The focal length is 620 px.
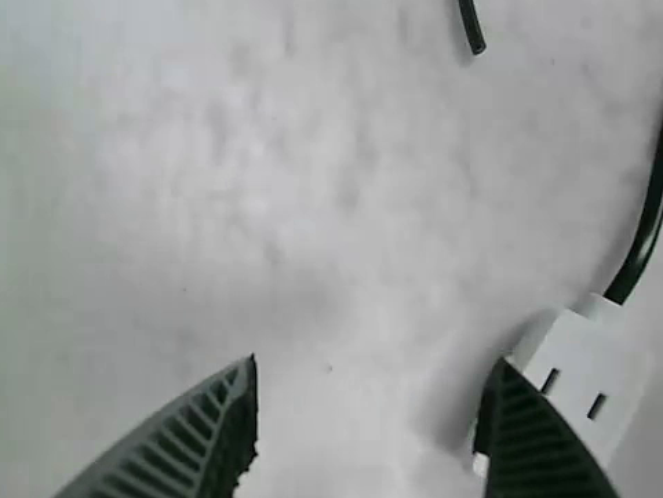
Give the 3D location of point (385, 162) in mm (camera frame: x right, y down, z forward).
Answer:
(16, -25, 184)

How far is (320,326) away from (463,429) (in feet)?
0.16

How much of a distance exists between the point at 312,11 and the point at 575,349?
124 millimetres

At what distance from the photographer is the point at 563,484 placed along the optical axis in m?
0.10

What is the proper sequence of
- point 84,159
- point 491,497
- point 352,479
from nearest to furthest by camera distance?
point 491,497 → point 352,479 → point 84,159

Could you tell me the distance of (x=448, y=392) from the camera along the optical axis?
0.17 m

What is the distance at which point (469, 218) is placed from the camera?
18.0cm

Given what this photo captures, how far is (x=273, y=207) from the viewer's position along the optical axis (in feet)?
0.61

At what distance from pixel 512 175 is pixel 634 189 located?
32 millimetres

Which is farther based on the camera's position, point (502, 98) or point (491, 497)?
point (502, 98)

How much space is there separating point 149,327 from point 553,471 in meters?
0.13

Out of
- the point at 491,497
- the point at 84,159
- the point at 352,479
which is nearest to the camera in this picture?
the point at 491,497

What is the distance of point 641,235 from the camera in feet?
0.56

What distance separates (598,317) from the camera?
0.566 ft

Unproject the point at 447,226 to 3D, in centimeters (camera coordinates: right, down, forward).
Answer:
(3.3, -0.6, 18.0)

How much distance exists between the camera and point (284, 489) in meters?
0.18

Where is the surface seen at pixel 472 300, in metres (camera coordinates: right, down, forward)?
(0.039, 0.014, 0.177)

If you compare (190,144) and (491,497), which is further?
(190,144)

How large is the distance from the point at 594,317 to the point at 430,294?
0.04 m

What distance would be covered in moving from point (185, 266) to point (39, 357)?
0.06 m

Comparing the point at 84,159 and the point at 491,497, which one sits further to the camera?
the point at 84,159

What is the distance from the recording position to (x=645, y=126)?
176mm

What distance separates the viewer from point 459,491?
172 millimetres
